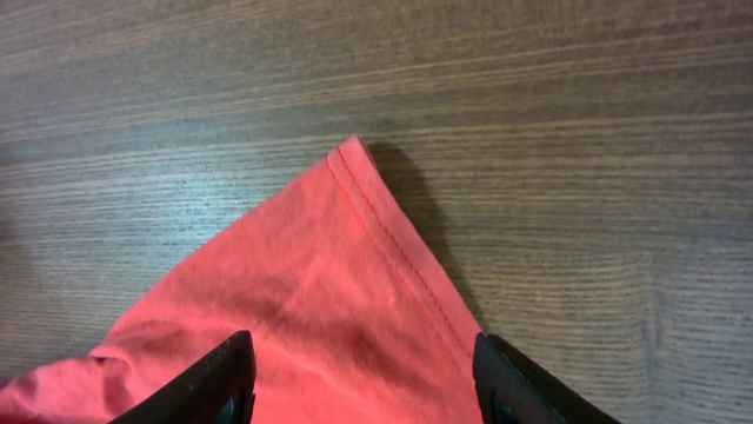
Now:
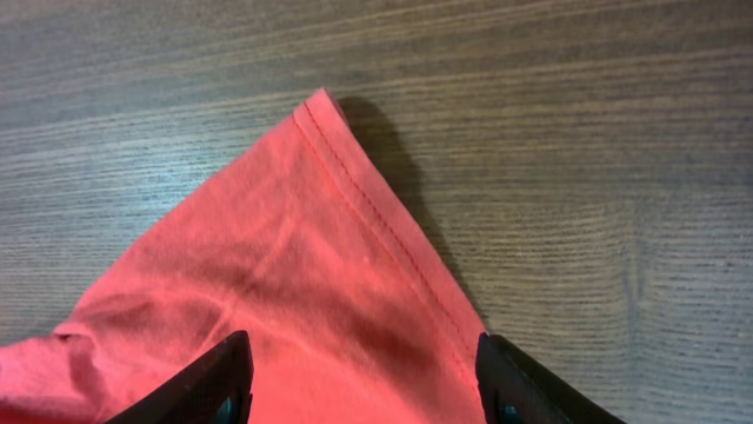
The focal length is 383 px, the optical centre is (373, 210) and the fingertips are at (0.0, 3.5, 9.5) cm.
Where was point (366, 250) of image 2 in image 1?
[392, 290]
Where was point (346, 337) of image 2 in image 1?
[370, 373]
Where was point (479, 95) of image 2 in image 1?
[502, 146]
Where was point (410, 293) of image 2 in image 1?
[433, 333]
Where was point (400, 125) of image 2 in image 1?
[426, 171]
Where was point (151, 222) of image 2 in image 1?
[186, 251]
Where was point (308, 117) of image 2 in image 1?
[341, 162]
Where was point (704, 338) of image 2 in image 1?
[723, 391]
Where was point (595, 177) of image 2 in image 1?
[614, 228]
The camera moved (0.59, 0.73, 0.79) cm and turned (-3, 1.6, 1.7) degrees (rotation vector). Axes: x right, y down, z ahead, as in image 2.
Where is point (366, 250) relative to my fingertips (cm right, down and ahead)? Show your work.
Same point in image 1: (392, 290)
Lens distortion: small
With the camera's turn undone = (392, 290) rotated by (3, -1.6, -1.7) degrees = (383, 269)
Disparity in y = 269 - 250 = 19 px
Pixels from centre = 269 - 210 = 59 px
Depth = (focal length × move down - pixels from centre × move ahead) / disparity = (383 × 0.73 - 59 × 0.79) / 19 = (279.59 - 46.61) / 19 = 232.98 / 19 = 12.3 cm
Right of the camera = (x - centre x) × depth / focal length = (366 - 373) × 12.3 / 383 = -0.2 cm
Down from the camera = (y - centre y) × depth / focal length = (250 - 210) × 12.3 / 383 = 1.3 cm
From the fingertips = (right, down, depth) - fingertips = (-0.2, 1.3, 12.3) - (0.0, 3.5, 9.5) = (-0.2, -2.2, 2.8) cm
Would closing now pinch that exact spot? no
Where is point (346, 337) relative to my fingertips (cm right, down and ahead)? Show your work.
Same point in image 1: (370, 373)
Lens distortion: small
With the camera's turn undone = (370, 373) rotated by (3, -1.6, -1.7) degrees = (364, 350)
Disparity in x = 364 - 346 = 18 px
Pixels from centre = 364 - 373 = -9 px
Depth = (focal length × move right - pixels from centre × move ahead) / disparity = (383 × 0.59 - (-9) × 0.79) / 18 = (225.97 - (-7.11)) / 18 = 233.08 / 18 = 12.9 cm
Right of the camera = (x - centre x) × depth / focal length = (346 - 373) × 12.9 / 383 = -0.9 cm
Down from the camera = (y - centre y) × depth / focal length = (337 - 210) × 12.9 / 383 = 4.3 cm
From the fingertips = (right, down, depth) - fingertips = (-0.9, 4.3, 12.9) - (0.0, 3.5, 9.5) = (-0.9, 0.8, 3.4) cm
Would closing now pinch that exact spot? no
